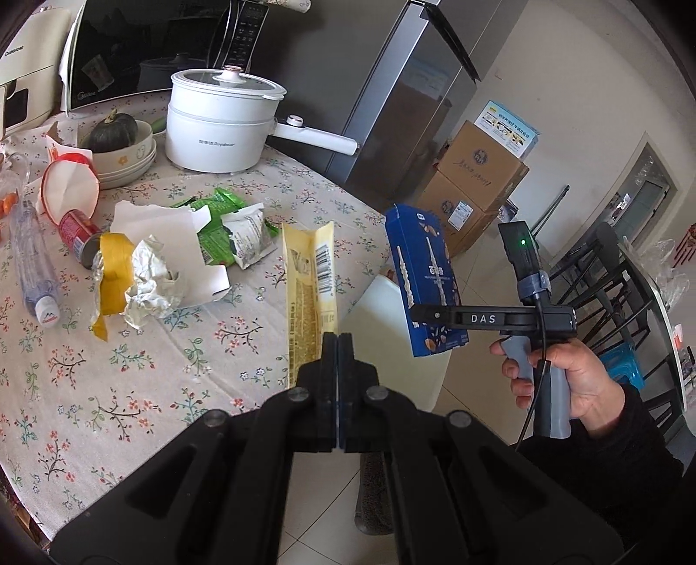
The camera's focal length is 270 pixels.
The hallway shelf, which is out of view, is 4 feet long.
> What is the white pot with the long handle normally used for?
Cooking food
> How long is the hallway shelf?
4 feet
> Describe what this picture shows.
A gripper holds a yellow wrapper by a flowery tablecloth strewn with empty packaging, a bottle and a white pot, while a hand on the right works another gripper near a blue box.
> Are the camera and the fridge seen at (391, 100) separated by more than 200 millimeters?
yes
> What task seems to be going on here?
Clearing trash off a table
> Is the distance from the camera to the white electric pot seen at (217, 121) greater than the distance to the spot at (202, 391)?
yes
